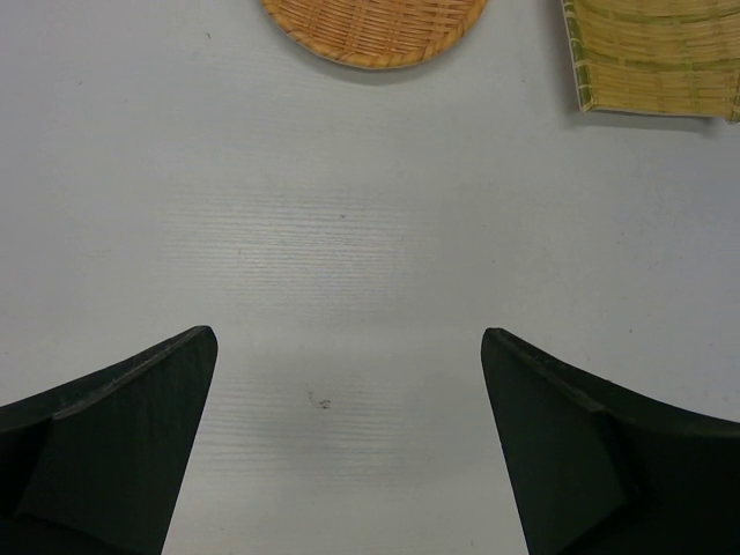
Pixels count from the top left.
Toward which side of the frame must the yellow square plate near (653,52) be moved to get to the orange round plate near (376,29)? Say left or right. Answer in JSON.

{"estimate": "left"}

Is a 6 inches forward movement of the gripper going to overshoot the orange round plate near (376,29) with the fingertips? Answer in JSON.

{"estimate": false}

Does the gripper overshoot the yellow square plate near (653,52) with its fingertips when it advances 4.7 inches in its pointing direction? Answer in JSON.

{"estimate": false}

